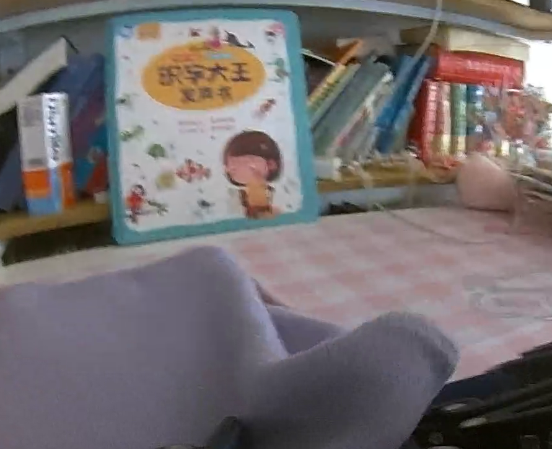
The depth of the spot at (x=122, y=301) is 9.0in.
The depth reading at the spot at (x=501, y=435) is 4.4in.
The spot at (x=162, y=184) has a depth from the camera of 20.1in.
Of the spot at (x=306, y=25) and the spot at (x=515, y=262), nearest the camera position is the spot at (x=515, y=262).
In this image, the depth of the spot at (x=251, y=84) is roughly 21.3in.
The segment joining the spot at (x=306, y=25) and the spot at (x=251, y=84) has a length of 9.3in.
